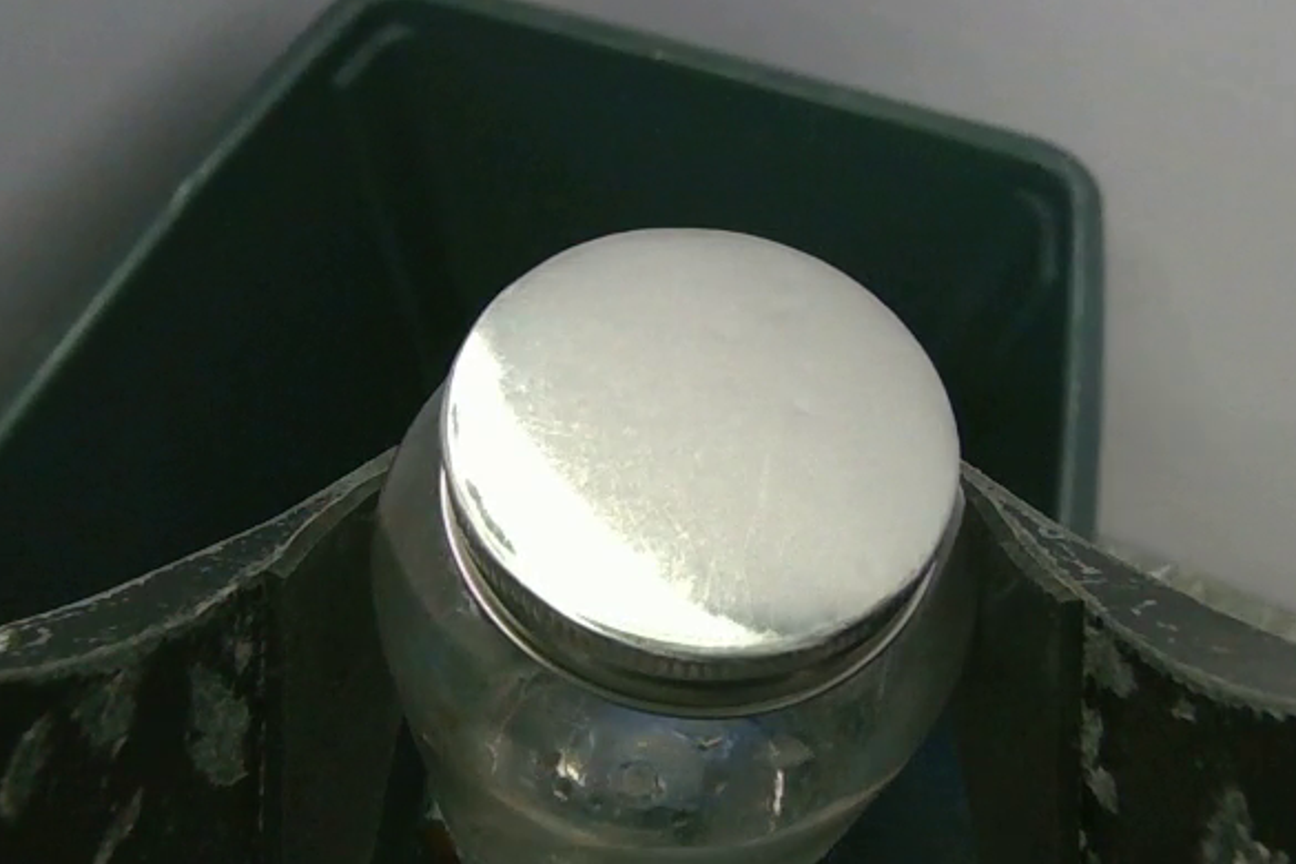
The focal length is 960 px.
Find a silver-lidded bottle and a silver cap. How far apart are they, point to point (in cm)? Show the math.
Silver-lidded bottle: pixel (676, 592), depth ≈ 8.8 cm
Silver cap: pixel (703, 450), depth ≈ 9.8 cm
Offset across the image ≈ 1.2 cm
Depth offset = 9.8 − 8.8 = 1.0 cm
Distance = √(offset across the image² + depth offset²) = √(1.2² + 1.0²) = 1.6 cm
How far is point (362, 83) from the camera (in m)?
0.34
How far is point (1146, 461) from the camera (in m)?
0.57
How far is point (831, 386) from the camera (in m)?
0.10
